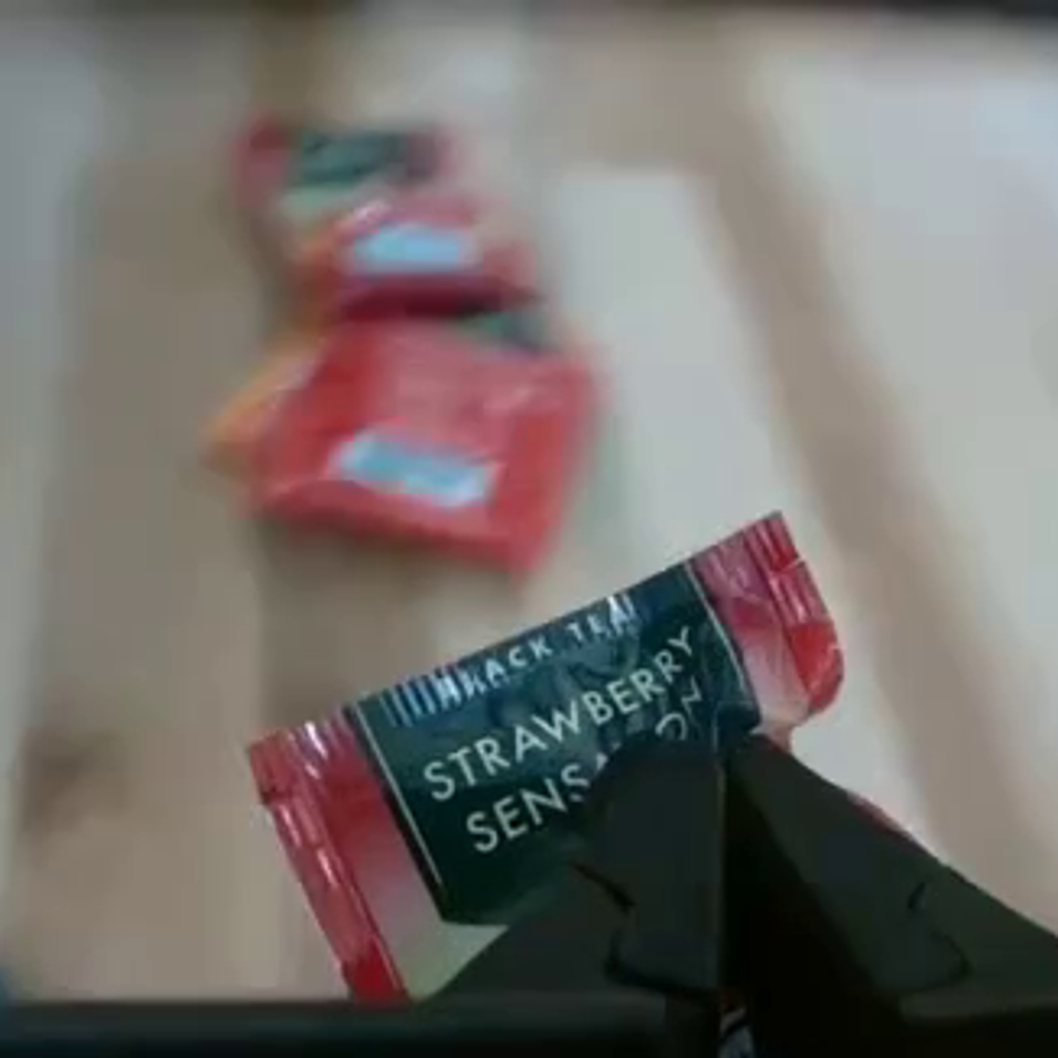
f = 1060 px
Query: To land on the dark green label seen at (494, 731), should the red sachet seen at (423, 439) move up or down on screen?
[A] up [B] down
Result: B
Query: If the dark green label were pushed to the red sachet, would it move closer to the viewer or farther from the viewer?
[A] closer [B] farther
Result: B
Query: Is the gripper opening of 1.4 in too narrow to fit around the red sachet?
[A] No [B] Yes
Result: B
